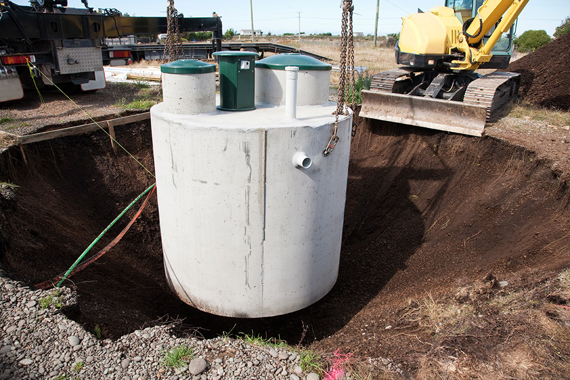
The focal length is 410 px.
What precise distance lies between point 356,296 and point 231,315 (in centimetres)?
218

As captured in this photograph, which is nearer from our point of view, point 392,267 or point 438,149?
point 392,267

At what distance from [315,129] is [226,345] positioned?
2508mm

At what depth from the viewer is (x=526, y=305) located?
4500 millimetres

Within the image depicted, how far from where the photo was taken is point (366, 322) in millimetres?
5734

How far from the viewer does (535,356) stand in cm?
375

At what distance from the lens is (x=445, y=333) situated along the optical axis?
4535 millimetres

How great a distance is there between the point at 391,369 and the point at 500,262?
308 cm

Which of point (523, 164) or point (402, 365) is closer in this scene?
point (402, 365)

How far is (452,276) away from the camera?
6.04 m

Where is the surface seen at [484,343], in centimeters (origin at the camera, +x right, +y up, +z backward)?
(197, -151, -404)

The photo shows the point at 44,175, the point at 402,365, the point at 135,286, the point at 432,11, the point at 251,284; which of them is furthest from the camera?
the point at 432,11

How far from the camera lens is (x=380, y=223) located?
27.2 feet

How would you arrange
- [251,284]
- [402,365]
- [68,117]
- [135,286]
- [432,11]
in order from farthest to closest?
[432,11]
[68,117]
[135,286]
[251,284]
[402,365]

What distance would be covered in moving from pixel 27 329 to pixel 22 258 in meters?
1.71

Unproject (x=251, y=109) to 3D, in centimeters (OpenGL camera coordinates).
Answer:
(-44, 104, -528)

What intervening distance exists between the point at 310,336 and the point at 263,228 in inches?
87.6

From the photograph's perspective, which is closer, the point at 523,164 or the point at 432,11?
the point at 523,164

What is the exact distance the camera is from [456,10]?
10836 millimetres

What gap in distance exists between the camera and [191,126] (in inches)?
176

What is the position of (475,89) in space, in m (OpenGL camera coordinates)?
(4.52, 2.38, -9.70)

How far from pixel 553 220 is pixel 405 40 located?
6.28 meters

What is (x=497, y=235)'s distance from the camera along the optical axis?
6.80 meters
